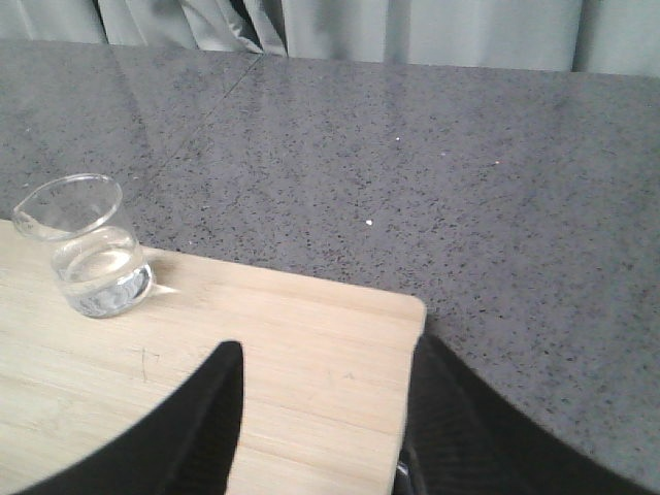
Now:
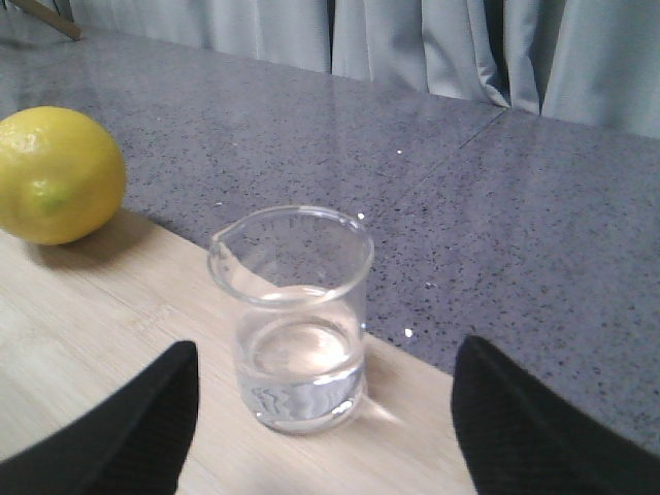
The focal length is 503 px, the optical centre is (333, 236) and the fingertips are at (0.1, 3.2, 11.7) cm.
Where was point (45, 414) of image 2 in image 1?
out of view
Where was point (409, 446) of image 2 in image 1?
[183, 301]
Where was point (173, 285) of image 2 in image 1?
[3, 253]
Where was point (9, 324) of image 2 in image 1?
out of view
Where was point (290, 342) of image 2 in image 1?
[95, 263]
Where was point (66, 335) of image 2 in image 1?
out of view
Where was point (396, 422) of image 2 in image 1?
[175, 292]
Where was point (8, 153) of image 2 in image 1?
out of view
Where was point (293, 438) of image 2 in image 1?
[110, 319]
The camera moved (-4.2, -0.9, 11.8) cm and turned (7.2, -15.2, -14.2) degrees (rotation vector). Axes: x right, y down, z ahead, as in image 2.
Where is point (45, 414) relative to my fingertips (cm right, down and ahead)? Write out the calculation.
Same point in image 1: out of view, so can't triangulate
Estimated depth ≈ 17.3 cm
Right of the camera ≈ -9.8 cm
Down from the camera ≈ 6.0 cm
From the fingertips = (right, down, depth) - fingertips = (-9.8, 6.0, 17.3) - (0.1, 3.2, 11.7) = (-9.9, 2.8, 5.6) cm
Between the fingers? no
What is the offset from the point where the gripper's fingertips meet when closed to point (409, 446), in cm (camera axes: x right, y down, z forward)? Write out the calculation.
Same point in image 1: (183, 301)
Lens distortion: small
Corrected for the turn = (183, 301) rotated by (-7.2, 15.2, 14.2) degrees = (299, 340)
Parallax in x = 299 - 409 = -110 px
Pixels from centre = 299 - 333 = -34 px
Depth = (focal length * move right - pixels from centre * move ahead) / parallax = (503 * (-4.2) - (-34) * 11.8) / (-110) = (-2112.6 - (-401.2)) / (-110) = -1711.4 / (-110) = 15.6 cm
Right of the camera = (x - centre x) * depth / focal length = (409 - 333) * 15.6 / 503 = 2.4 cm
Down from the camera = (y - centre y) * depth / focal length = (446 - 236) * 15.6 / 503 = 6.5 cm
From the fingertips = (right, down, depth) - fingertips = (2.4, 6.5, 15.6) - (0.1, 3.2, 11.7) = (2.3, 3.3, 3.9) cm
Between the fingers? no
